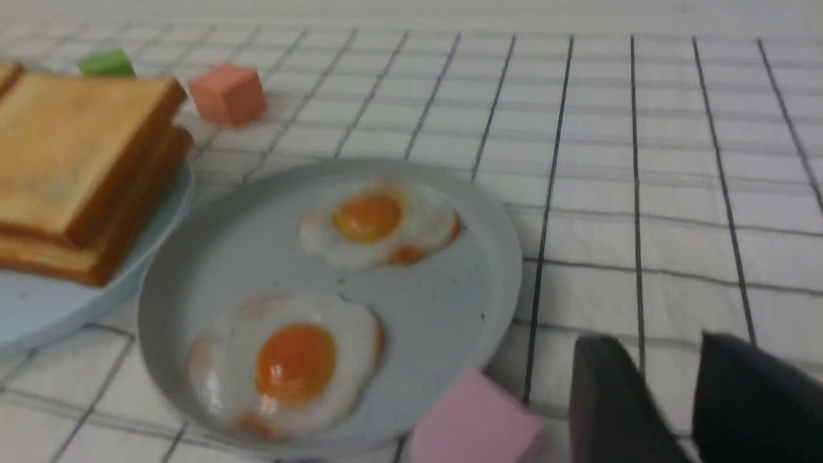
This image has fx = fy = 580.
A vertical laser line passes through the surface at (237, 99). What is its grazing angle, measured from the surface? 3 deg
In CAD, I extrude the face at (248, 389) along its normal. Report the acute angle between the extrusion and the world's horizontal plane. 84 deg
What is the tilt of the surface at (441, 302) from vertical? 90 deg
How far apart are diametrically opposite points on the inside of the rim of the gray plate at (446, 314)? 0.174 metres
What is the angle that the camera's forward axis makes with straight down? 48 deg
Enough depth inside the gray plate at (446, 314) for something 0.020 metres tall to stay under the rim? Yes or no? No
